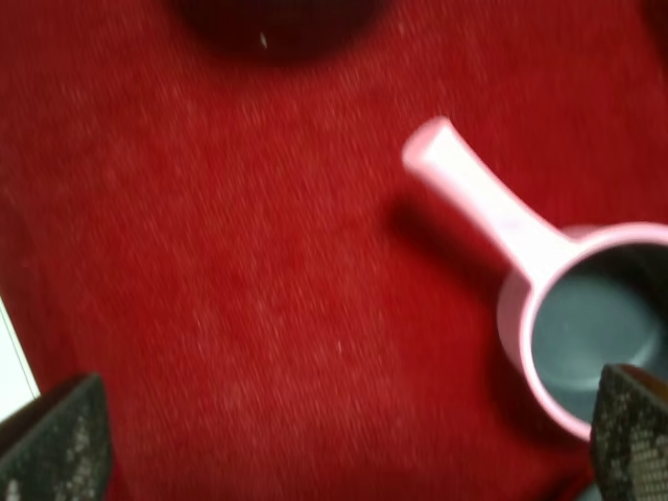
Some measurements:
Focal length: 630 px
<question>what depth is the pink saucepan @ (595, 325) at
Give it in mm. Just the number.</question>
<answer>294</answer>
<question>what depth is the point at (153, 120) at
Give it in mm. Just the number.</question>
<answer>284</answer>
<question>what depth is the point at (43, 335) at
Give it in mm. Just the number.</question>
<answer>295</answer>
